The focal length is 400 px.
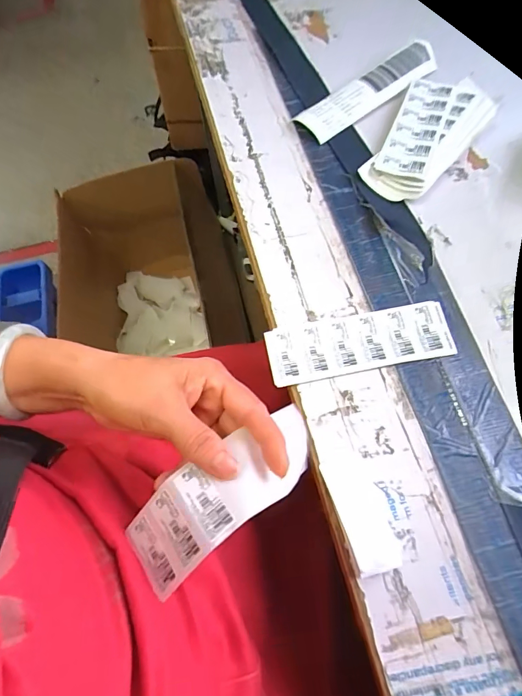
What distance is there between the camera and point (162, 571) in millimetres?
242

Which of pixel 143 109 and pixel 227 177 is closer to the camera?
pixel 227 177

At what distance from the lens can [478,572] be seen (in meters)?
0.286

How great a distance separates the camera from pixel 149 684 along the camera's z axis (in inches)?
8.77

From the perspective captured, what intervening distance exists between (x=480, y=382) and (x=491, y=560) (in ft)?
0.445

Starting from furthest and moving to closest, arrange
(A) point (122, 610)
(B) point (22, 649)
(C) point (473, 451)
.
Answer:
(C) point (473, 451), (A) point (122, 610), (B) point (22, 649)

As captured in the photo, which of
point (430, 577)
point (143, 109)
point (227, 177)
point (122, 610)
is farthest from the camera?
point (143, 109)

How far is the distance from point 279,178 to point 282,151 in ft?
0.127

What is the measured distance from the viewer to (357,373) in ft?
1.133

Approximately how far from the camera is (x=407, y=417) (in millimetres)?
331

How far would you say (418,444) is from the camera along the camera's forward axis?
322 millimetres

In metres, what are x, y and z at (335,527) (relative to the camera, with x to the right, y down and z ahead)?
(0.057, 0.136, 0.303)

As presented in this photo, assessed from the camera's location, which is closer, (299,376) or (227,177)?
(299,376)

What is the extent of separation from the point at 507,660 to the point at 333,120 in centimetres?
51.3

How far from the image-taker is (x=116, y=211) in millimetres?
993

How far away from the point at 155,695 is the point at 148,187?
94.5 cm

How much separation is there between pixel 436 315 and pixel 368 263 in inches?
3.21

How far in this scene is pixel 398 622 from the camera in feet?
0.906

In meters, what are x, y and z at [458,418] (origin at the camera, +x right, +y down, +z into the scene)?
(0.163, 0.058, 0.328)

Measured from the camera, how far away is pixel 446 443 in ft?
1.050

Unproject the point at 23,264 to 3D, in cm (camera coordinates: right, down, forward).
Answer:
(-68.7, -24.2, 115.8)

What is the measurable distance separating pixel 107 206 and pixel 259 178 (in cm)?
67.5

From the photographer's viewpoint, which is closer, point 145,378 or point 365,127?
point 145,378
